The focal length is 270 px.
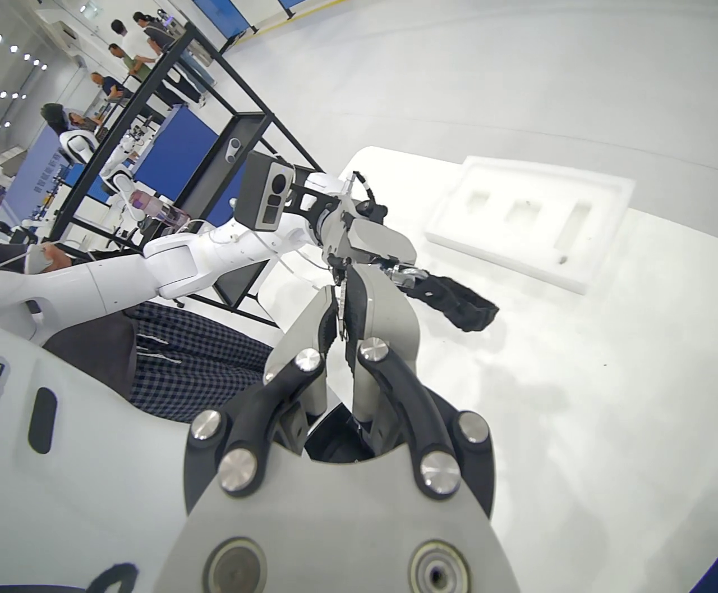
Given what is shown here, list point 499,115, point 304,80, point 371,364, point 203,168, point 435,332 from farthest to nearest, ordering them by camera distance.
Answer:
point 304,80
point 499,115
point 203,168
point 435,332
point 371,364

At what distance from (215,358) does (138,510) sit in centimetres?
74.2

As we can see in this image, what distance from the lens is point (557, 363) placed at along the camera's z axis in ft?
1.336

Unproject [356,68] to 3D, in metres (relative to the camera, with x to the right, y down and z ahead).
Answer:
(0.080, -1.949, 2.313)

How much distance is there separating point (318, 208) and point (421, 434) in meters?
0.291

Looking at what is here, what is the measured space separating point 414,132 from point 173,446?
1.902 metres

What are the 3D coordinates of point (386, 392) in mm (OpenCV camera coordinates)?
(11, 31, 79)

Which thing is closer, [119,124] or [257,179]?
[257,179]

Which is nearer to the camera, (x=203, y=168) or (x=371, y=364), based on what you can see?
(x=371, y=364)

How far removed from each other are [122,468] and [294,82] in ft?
11.743

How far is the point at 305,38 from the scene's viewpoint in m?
3.156

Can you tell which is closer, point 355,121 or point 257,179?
point 257,179

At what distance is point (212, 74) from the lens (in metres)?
3.833

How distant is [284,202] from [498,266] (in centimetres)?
43.0

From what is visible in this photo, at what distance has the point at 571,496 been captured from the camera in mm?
340

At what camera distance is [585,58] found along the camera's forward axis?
47.68 inches

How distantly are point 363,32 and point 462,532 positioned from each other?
355.1cm

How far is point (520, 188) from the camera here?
498 millimetres

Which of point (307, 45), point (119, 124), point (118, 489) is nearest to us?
point (118, 489)

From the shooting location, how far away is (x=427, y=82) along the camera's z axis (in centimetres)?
177.6

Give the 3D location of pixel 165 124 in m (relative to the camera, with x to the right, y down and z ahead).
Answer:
(-1.046, -0.931, 1.487)

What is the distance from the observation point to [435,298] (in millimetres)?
220

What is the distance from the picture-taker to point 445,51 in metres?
1.799
